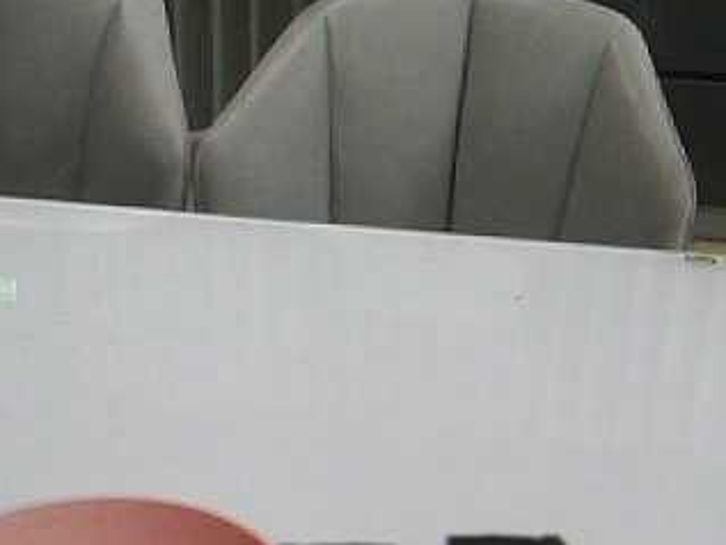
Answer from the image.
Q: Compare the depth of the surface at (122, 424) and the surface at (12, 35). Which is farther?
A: The surface at (12, 35) sits farther back.
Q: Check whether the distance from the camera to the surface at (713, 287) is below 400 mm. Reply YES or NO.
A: NO
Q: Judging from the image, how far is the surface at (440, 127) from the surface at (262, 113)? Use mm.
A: Roughly 188 mm.
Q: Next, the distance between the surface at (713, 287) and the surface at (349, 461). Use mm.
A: Estimated: 366 mm.
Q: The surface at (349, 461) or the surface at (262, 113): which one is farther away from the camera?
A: That would be the surface at (262, 113).
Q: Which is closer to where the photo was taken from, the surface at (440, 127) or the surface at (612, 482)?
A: The surface at (612, 482), by the look of it.
